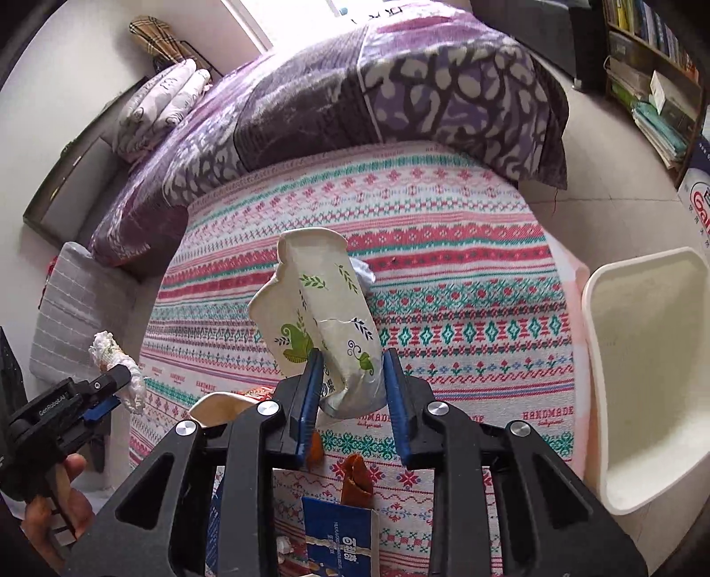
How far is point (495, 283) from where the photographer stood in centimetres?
19.9

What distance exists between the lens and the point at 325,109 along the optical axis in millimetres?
353

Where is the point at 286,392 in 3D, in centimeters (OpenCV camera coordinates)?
(-2.3, 3.5, 8.6)

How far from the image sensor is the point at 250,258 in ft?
1.059

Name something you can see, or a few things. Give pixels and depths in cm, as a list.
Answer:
- cup [317,315]: 11.7 cm

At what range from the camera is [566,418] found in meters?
0.136

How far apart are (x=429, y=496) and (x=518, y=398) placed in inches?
3.83

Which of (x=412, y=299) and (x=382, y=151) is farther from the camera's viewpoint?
(x=382, y=151)

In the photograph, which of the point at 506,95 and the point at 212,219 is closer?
the point at 506,95

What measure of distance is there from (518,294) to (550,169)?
0.299 meters

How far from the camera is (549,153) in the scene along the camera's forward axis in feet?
1.004

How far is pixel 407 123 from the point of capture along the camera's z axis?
1.121ft

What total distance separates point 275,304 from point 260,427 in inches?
3.03

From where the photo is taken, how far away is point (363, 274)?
0.229 metres

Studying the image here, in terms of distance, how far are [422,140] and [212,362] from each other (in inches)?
16.39

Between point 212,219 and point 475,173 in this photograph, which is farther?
point 212,219

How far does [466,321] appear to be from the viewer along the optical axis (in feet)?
0.655

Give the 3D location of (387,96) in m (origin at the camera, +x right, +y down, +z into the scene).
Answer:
(0.047, -0.279, 0.321)
